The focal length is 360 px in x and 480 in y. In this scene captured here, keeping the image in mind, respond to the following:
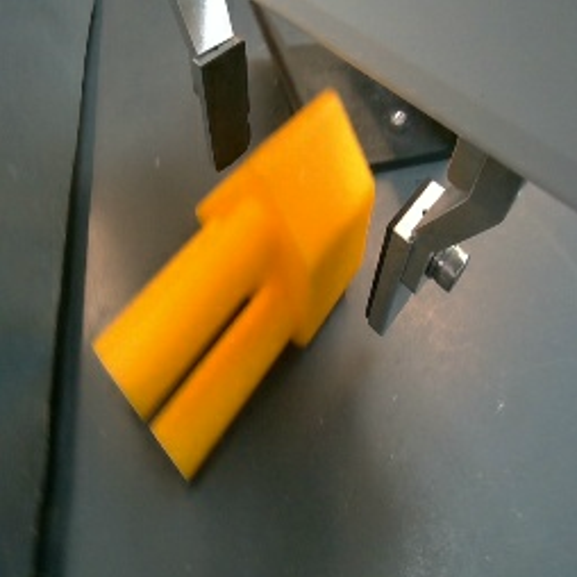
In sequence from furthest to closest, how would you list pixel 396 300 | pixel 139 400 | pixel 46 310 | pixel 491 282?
1. pixel 491 282
2. pixel 46 310
3. pixel 396 300
4. pixel 139 400

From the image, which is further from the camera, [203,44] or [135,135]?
[135,135]

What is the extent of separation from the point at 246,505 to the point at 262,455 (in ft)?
0.047

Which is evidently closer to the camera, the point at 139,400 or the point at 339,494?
the point at 139,400

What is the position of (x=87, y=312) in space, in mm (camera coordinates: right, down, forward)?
(-92, 8, 159)

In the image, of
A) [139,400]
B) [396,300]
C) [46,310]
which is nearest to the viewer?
[139,400]

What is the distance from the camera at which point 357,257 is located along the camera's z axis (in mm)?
154

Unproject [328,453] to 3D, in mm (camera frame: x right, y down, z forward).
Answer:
(15, 47, 134)

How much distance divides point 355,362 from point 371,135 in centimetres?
12.1

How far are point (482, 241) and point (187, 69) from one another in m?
0.223

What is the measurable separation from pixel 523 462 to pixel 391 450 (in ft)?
0.166

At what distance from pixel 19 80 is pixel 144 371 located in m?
0.175

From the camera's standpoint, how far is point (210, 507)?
123 mm

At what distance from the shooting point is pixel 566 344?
0.163m

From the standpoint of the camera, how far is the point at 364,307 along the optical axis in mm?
167

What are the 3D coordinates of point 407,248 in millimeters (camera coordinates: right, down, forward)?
(34, -9, 103)

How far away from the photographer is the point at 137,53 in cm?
27.4

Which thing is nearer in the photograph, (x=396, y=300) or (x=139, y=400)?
(x=139, y=400)

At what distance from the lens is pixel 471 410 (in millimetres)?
145

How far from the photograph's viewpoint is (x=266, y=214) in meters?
0.114

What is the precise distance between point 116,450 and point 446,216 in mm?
127

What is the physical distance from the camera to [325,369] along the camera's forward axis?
151 mm

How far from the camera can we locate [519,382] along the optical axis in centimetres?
15.2
